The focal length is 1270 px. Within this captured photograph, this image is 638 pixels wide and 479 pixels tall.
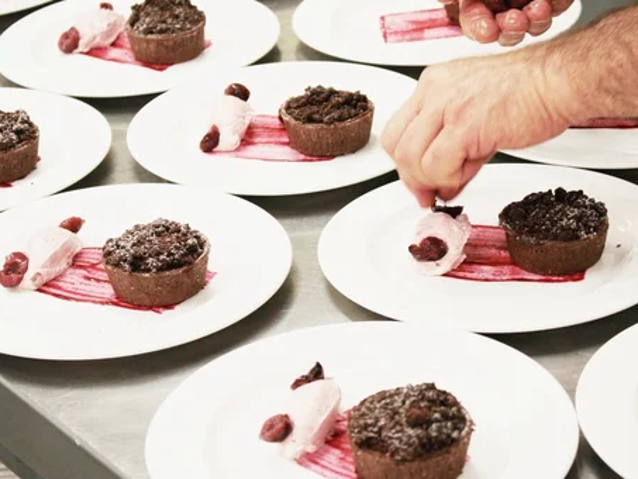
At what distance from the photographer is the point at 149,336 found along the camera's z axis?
6.36 ft

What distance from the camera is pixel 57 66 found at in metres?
3.01

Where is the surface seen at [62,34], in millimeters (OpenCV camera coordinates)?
(-628, -502, 3095)

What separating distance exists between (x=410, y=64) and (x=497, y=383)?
129cm

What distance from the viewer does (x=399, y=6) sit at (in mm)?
3250

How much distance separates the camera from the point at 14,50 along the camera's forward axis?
121 inches

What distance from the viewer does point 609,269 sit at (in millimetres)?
2061

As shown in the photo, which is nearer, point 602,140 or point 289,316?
point 289,316

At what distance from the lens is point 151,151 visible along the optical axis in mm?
2562

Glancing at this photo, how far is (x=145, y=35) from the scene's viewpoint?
2.92 m

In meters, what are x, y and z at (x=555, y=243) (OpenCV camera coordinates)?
(0.38, 0.01, 2.02)

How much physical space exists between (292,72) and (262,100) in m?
0.14

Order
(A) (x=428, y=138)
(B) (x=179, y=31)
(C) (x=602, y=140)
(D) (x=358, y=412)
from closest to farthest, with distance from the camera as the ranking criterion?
1. (D) (x=358, y=412)
2. (A) (x=428, y=138)
3. (C) (x=602, y=140)
4. (B) (x=179, y=31)

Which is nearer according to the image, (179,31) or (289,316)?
(289,316)

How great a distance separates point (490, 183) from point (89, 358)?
0.85 metres

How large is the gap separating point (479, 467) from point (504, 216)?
0.60 m

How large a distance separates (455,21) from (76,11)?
995 millimetres

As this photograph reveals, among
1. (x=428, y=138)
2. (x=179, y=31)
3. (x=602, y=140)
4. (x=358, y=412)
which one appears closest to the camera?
(x=358, y=412)

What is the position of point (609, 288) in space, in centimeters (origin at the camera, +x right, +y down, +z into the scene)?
(45, 8, 198)

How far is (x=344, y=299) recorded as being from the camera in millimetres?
2080

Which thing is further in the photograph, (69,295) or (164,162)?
(164,162)

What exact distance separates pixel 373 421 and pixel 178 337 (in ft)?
1.39

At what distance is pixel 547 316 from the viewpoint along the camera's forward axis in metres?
1.91
